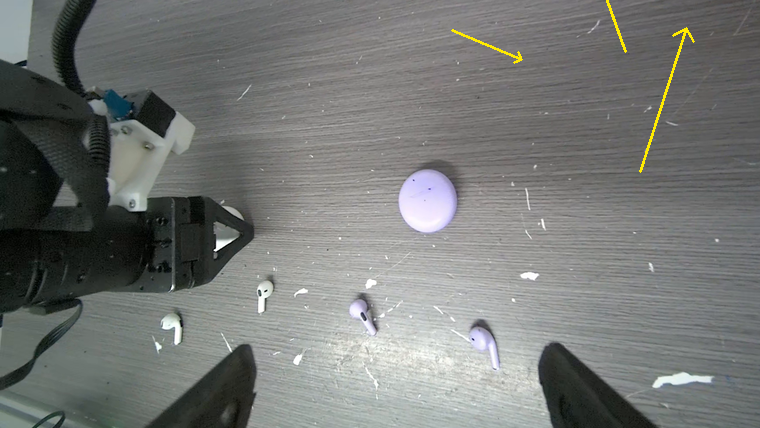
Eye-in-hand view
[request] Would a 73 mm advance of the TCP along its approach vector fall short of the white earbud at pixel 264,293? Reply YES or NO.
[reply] YES
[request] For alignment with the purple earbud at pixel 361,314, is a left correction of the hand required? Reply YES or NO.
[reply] YES
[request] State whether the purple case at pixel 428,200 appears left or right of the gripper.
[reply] right
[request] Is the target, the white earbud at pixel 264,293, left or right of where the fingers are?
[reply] left
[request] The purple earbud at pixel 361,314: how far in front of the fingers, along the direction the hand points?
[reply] roughly 122 mm
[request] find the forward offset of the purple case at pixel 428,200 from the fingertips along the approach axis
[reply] roughly 147 mm
